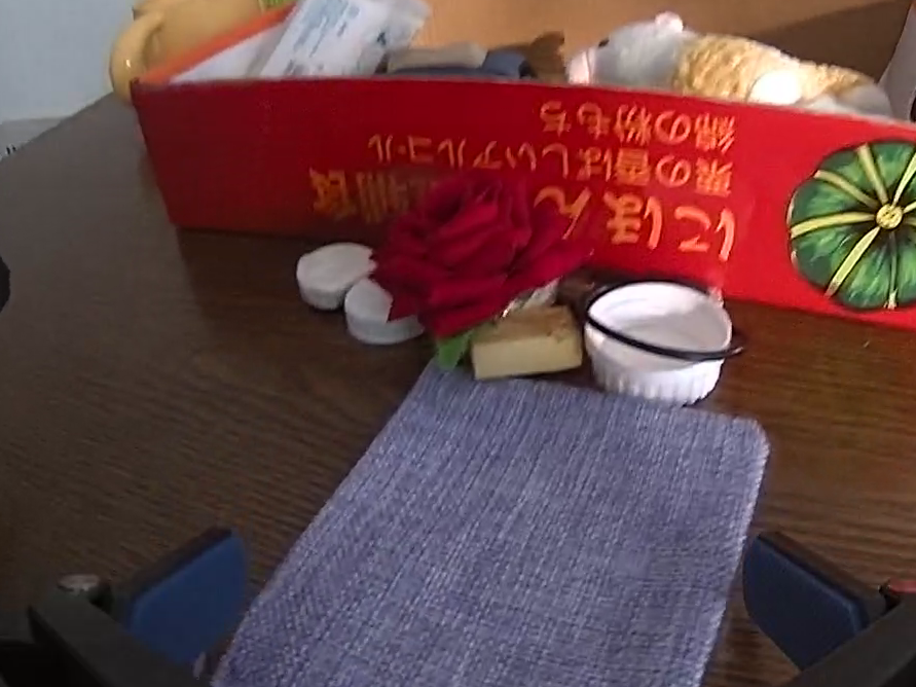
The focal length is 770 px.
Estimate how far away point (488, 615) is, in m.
0.157
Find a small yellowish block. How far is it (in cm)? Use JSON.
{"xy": [525, 342], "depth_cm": 20.9}
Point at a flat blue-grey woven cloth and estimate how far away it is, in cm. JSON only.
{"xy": [517, 559], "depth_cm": 16.8}
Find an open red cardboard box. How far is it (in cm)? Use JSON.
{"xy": [598, 189], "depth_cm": 23.5}
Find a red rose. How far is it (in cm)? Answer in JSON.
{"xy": [470, 256], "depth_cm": 20.1}
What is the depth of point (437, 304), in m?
0.200
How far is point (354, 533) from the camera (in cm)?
17.6
